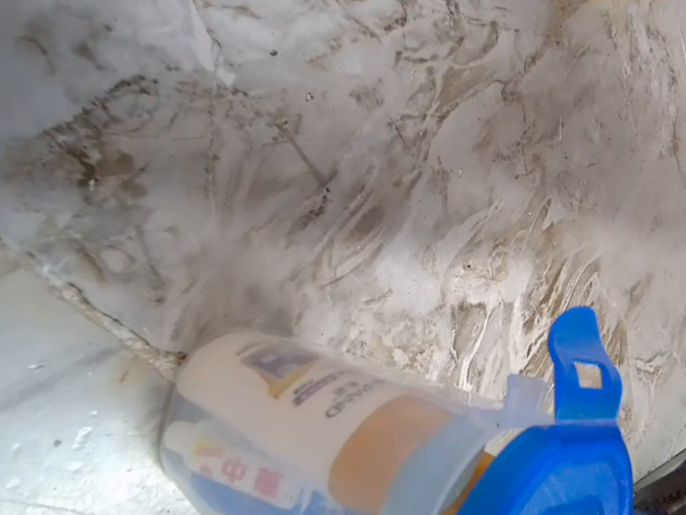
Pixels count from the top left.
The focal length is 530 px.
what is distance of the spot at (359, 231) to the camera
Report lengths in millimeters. ~261 mm
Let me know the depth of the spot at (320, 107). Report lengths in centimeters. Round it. ~24 cm
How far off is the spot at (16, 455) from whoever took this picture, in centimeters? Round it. ~19 cm
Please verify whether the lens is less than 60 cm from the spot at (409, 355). yes
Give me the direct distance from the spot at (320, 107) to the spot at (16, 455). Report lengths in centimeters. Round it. ~16 cm
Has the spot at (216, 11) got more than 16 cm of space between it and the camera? yes
